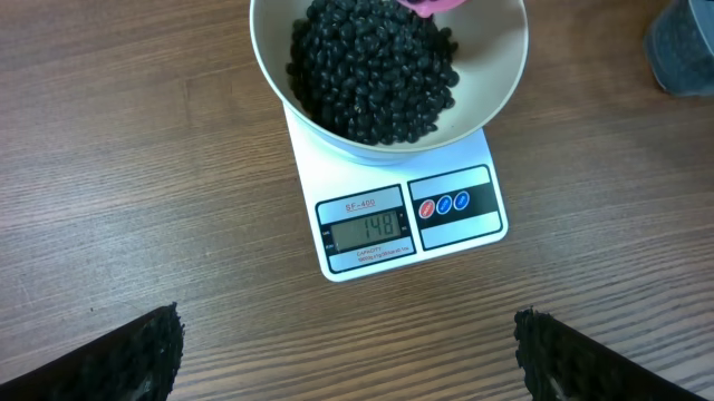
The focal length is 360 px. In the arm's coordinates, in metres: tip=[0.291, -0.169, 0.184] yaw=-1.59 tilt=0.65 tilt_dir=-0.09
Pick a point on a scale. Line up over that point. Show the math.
Scale: pixel (403, 213)
Spot straight below the gripper: (342, 292)
Offset right in the picture: about 0.045 m
Offset up in the picture: about 0.060 m
Picture right, in the arm's axes = (cos(yaw), sin(yaw)) = (cos(-1.59), sin(-1.59)) = (-0.019, -1.000)
Picture up, in the arm's axes = (-sin(yaw), cos(yaw)) = (1.000, -0.019)
Move = offset right * picture right + offset up * picture up = 0.045 * (-0.019, -1.000) + 0.060 * (1.000, -0.019) = (0.059, -0.046) m
Goal = tip + move = (0.291, -0.169) + (0.059, -0.046) = (0.350, -0.215) m
Distance to move = sqrt(0.059^2 + (-0.046)^2) = 0.075 m
Lined up to begin with (within 0.02 m)? 0.075 >= 0.02, so no
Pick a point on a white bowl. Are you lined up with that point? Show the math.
White bowl: pixel (486, 22)
Spot straight below the gripper: (342, 292)
Offset right in the picture: about 0.095 m
Offset up in the picture: about 0.187 m
Picture right, in the arm's axes = (cos(yaw), sin(yaw)) = (cos(-1.59), sin(-1.59)) = (-0.019, -1.000)
Picture up, in the arm's axes = (-sin(yaw), cos(yaw)) = (1.000, -0.019)
Move = offset right * picture right + offset up * picture up = 0.095 * (-0.019, -1.000) + 0.187 * (1.000, -0.019) = (0.185, -0.099) m
Goal = tip + move = (0.291, -0.169) + (0.185, -0.099) = (0.476, -0.268) m
Distance to move = sqrt(0.185^2 + (-0.099)^2) = 0.210 m
Lined up (within 0.02 m)? 0.210 >= 0.02, so no
